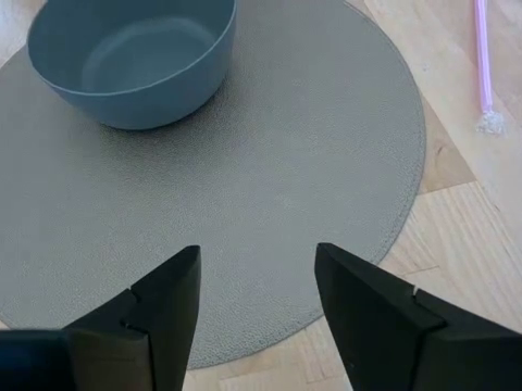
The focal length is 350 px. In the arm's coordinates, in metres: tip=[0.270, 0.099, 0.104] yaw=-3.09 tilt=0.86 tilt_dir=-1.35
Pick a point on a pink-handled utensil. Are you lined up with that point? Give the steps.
Pink-handled utensil: at (491, 124)
Going straight down, the gripper lands at: (278, 318)
Gap right in the picture ≈ 0.158 m
Gap up in the picture ≈ 0.128 m
Picture right, in the arm's axes = (cos(yaw), sin(yaw)) = (cos(-3.09), sin(-3.09)) = (-0.999, -0.052)
Picture up, in the arm's axes = (-sin(yaw), cos(yaw)) = (0.052, -0.999)
Move = gap right × picture right + gap up × picture up = 0.158 × (-0.999, -0.052) + 0.128 × (0.052, -0.999) = (-0.151, -0.136) m
Target = tip + move = (0.270, 0.099) + (-0.151, -0.136) = (0.119, -0.037) m
Distance to move = √((-0.151)² + (-0.136)²) = 0.203 m
Lined up (within 0.02 m)? 0.203 ≥ 0.02, so no
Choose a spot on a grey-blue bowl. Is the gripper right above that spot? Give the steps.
Grey-blue bowl: at (131, 58)
Going straight down, the gripper lands at: (278, 318)
Gap right in the picture ≈ -0.120 m
Gap up in the picture ≈ 0.234 m
Picture right, in the arm's axes = (cos(yaw), sin(yaw)) = (cos(-3.09), sin(-3.09)) = (-0.999, -0.052)
Picture up, in the arm's axes = (-sin(yaw), cos(yaw)) = (0.052, -0.999)
Move = gap right × picture right + gap up × picture up = -0.120 × (-0.999, -0.052) + 0.234 × (0.052, -0.999) = (0.132, -0.228) m
Target = tip + move = (0.270, 0.099) + (0.132, -0.228) = (0.402, -0.129) m
Distance to move = √(0.132² + (-0.228)²) = 0.263 m
Lined up (within 0.02 m)? 0.263 ≥ 0.02, so no
